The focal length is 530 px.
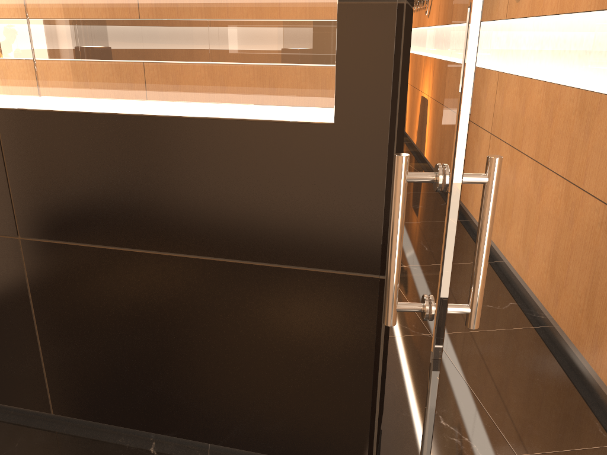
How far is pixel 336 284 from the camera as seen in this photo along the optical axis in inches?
73.6

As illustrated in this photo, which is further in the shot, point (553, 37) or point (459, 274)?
point (459, 274)

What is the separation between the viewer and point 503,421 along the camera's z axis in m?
2.50

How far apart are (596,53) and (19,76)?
275 centimetres

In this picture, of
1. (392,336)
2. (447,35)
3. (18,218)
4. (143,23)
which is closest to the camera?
(447,35)

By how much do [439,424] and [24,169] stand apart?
211 cm

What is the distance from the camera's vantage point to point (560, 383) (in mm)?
2775

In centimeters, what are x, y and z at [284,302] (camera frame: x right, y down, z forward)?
(-7, 28, 194)

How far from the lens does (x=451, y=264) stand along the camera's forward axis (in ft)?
2.79

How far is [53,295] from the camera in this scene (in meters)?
2.20

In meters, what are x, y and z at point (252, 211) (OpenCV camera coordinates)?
(-0.18, -0.06, 1.85)

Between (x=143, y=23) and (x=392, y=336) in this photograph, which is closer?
(x=392, y=336)

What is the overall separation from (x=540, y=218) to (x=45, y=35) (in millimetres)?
3001

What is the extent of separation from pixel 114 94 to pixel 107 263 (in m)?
0.66

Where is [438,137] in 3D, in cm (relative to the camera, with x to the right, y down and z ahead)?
(23, -15, 90)

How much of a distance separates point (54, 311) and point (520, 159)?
3.20 m

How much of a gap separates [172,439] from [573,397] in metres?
1.99

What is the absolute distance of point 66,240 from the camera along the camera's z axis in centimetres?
209

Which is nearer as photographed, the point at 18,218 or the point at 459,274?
the point at 18,218

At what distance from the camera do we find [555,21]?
331 cm

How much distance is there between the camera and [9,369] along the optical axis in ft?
7.89

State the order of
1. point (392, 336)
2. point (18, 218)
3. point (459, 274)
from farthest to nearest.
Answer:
point (459, 274) → point (18, 218) → point (392, 336)

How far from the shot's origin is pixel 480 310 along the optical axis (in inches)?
37.2
